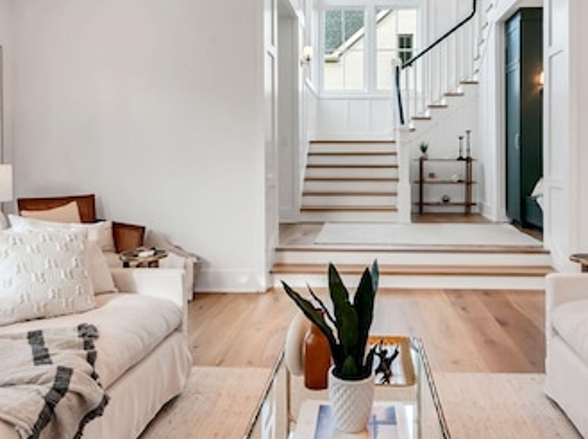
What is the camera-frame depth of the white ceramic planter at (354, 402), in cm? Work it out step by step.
Opposite edges: (351, 379), (351, 434)
Actual size across the view ≈ 15.2 cm
Size in pixels = 434 − 379 = 55 px
Focal length ≈ 570 px
Distance = focal length × actual size ÷ size in pixels = 570 × 15.2 ÷ 55 = 157.5 cm
